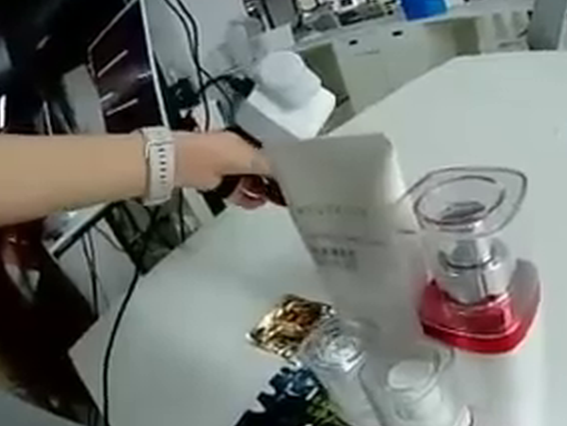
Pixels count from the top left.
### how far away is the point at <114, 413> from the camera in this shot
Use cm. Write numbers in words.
thirty-six centimetres

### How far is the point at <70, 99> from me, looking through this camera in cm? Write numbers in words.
four hundred fifty-nine centimetres

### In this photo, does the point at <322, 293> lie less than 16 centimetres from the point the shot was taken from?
no

